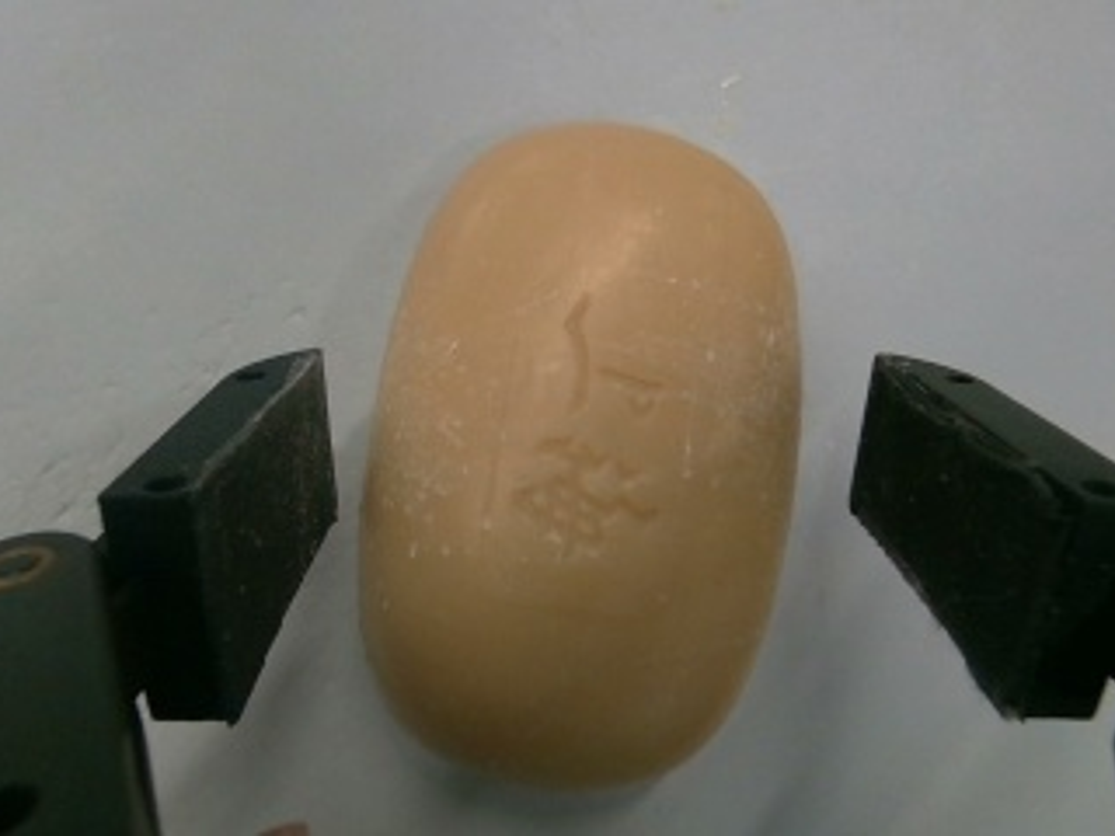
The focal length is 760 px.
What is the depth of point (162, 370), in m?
0.12
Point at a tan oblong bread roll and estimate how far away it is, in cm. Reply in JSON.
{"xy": [580, 496], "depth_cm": 9.4}
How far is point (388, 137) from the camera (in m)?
0.13
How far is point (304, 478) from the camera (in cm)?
9.4
